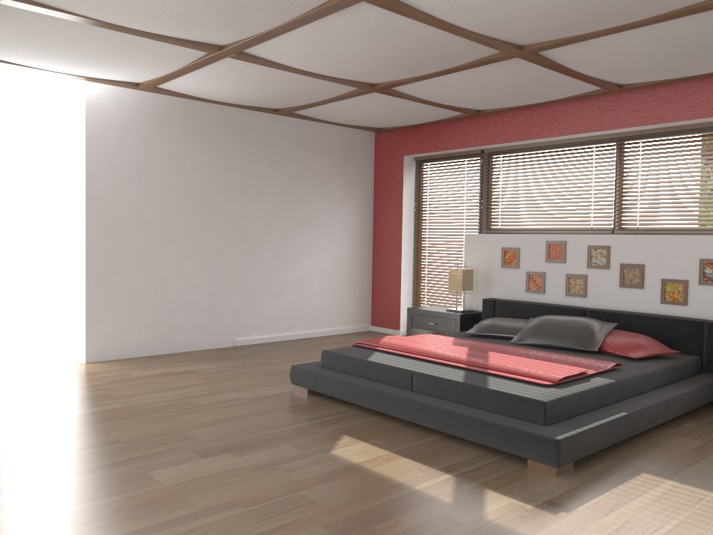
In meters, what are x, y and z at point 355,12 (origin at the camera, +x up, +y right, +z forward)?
(1.41, -0.01, 3.42)

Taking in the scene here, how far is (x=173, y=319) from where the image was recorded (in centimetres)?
590

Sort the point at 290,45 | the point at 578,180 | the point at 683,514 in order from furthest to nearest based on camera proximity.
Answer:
the point at 578,180
the point at 290,45
the point at 683,514

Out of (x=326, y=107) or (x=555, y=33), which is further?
(x=326, y=107)

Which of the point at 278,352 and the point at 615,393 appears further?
the point at 278,352

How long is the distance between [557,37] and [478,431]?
2.40 meters

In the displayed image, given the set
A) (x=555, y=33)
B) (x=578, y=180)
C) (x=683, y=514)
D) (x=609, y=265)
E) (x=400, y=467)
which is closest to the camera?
(x=683, y=514)

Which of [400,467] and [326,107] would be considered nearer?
[400,467]

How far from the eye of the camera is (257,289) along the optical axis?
21.4 ft

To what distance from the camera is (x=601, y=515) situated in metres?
2.55

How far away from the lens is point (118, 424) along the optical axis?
3.65m

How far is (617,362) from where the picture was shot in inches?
167

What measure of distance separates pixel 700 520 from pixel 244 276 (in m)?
4.75

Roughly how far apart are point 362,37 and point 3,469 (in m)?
3.01

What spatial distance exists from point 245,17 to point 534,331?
3116mm

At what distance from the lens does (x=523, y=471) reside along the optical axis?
3022 mm

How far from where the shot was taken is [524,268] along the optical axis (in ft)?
19.3

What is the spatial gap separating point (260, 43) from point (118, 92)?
82.5 inches

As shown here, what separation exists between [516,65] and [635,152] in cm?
166

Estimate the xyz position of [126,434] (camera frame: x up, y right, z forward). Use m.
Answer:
(-0.94, -1.29, 3.47)

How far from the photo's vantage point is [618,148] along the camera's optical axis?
549 cm

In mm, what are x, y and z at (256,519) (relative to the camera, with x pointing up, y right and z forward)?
(-1000, -397, 2452)

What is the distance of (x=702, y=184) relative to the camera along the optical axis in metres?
4.95
